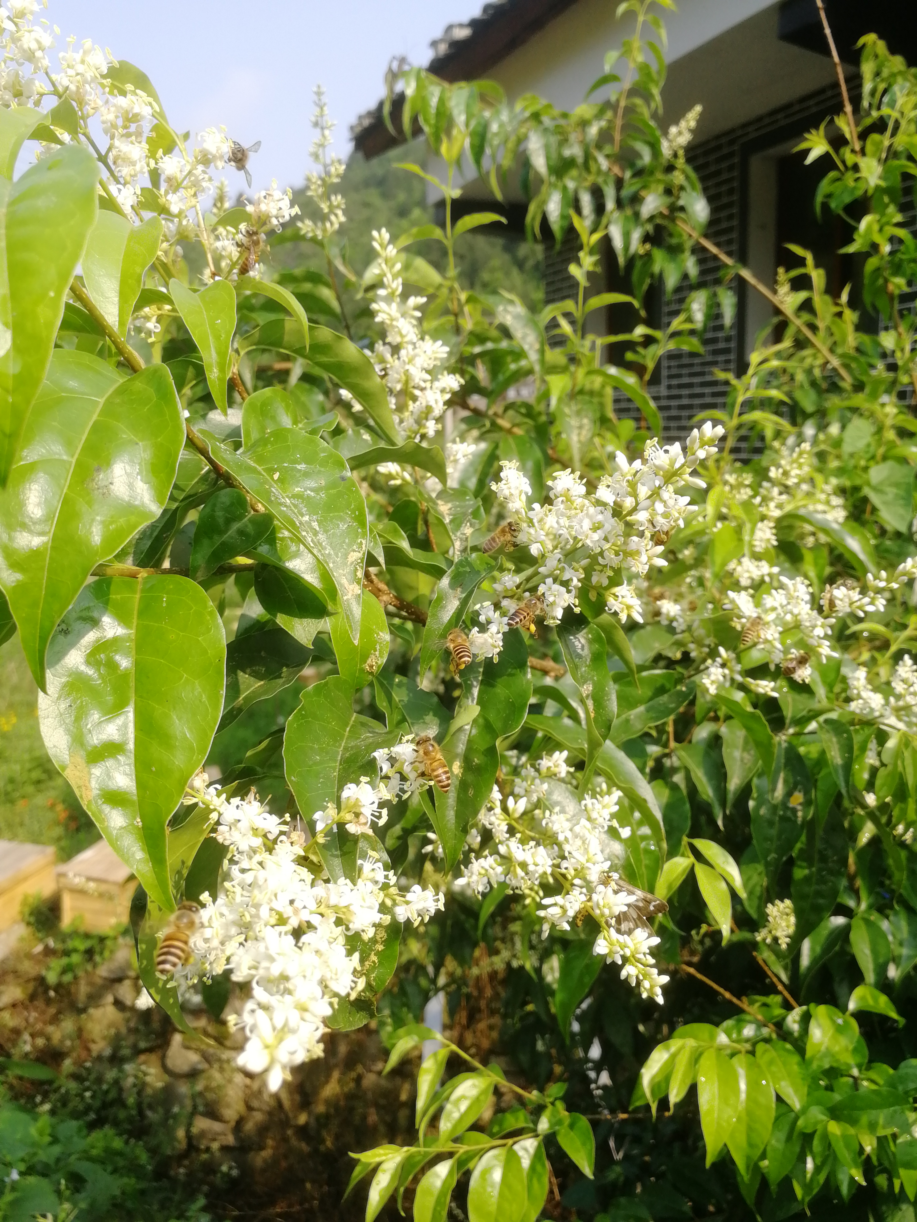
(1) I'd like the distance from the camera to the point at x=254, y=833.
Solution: About 40.2 cm.
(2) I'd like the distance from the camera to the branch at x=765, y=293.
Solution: About 90.9 cm.
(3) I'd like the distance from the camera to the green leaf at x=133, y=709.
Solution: About 37.0 cm.
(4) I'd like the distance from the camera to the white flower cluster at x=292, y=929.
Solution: About 39.1 cm.
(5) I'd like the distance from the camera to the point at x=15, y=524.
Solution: About 34.2 cm.
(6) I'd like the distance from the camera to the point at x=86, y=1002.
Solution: About 133.9 cm.
